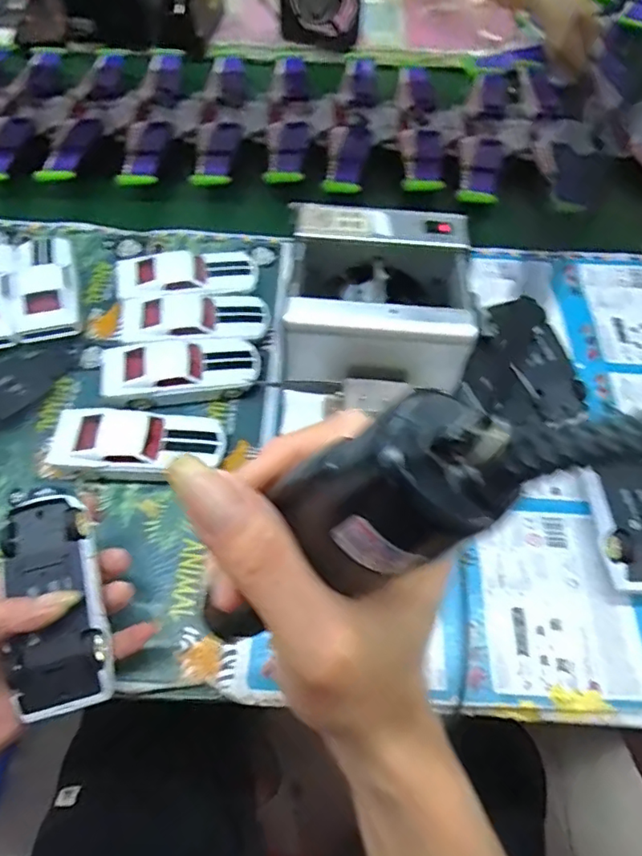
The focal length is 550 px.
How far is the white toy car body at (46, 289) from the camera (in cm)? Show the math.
Endpoints: (42, 238), (48, 339)
True span: about 9.7 cm
Span in pixels = sqrt((48 - 42)^2 + (339 - 238)^2) = 101 px
Distance from the camera = focal length * true span / span in pixels = 550 * 9.7 / 101 = 52.8 cm
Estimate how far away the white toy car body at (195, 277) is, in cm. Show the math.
Endpoints: (115, 276), (258, 270)
True span: about 14.0 cm
Span in pixels = sqrt((258 - 115)^2 + (276 - 270)^2) = 143 px
Distance from the camera = focal length * true span / span in pixels = 550 * 14.0 / 143 = 53.8 cm
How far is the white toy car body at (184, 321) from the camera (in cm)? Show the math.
Endpoints: (119, 318), (270, 317)
True span: about 14.0 cm
Span in pixels = sqrt((270 - 119)^2 + (318 - 317)^2) = 151 px
Distance from the camera = focal length * true span / span in pixels = 550 * 14.0 / 151 = 51.0 cm
